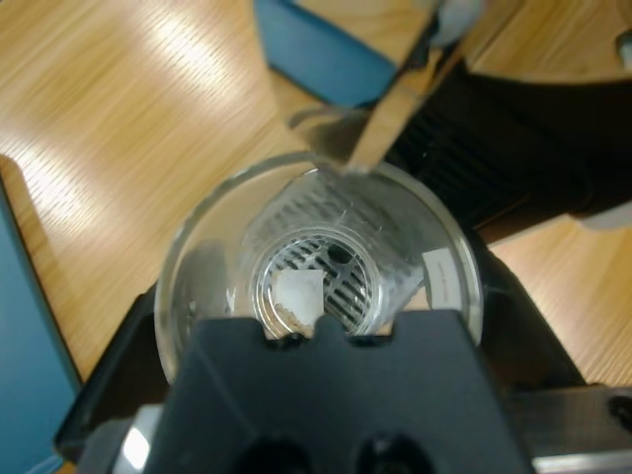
Next, the distance between the surface at (183,123) and the surface at (592,355).
Answer:
They're about 11.4 inches apart.
How far does the surface at (42,380) sit from the surface at (4,362)?
Answer:
Somewhere around 1.2 inches.
how far apart the surface at (129,195) and the surface at (140,207)
Answer:
I get 0.5 inches.
The surface at (183,123) and the surface at (592,355): which is further from the camera?
Answer:
The surface at (183,123) is further.
Estimate the camera's range to the surface at (65,220).
Answer:
7.4 inches or so.
What's the depth to the surface at (129,195)?
Answer:
The camera is 7.5 inches from the surface at (129,195).
